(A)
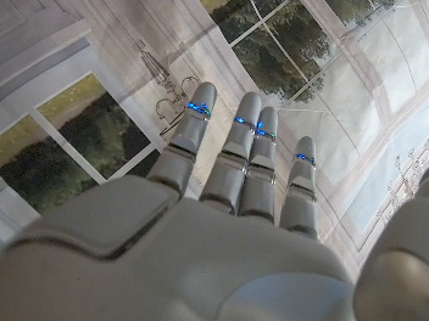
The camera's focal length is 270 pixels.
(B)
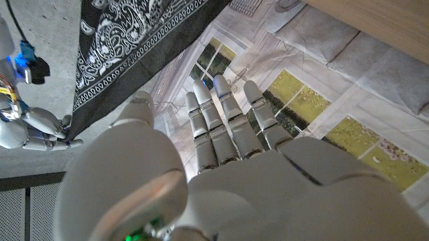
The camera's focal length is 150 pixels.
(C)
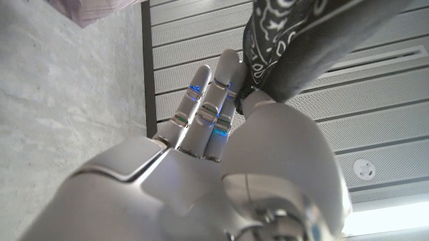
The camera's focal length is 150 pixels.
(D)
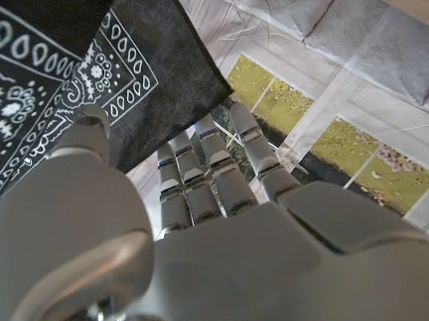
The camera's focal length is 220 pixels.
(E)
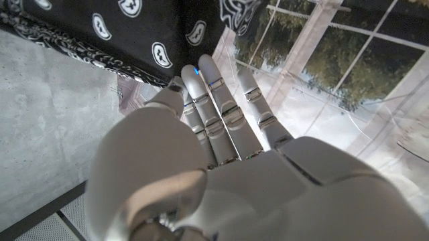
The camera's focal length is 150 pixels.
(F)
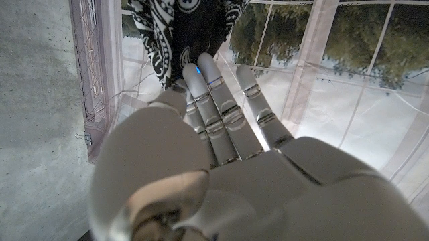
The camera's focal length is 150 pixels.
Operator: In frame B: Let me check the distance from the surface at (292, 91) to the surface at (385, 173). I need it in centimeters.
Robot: 24.8 centimeters
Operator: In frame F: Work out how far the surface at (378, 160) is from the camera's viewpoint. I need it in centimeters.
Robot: 27.3 centimeters
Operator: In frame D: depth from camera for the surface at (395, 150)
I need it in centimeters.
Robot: 37.8 centimeters
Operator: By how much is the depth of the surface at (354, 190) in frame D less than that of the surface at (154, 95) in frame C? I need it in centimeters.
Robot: 73.3 centimeters
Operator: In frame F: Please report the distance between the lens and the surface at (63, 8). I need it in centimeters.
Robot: 56.0 centimeters
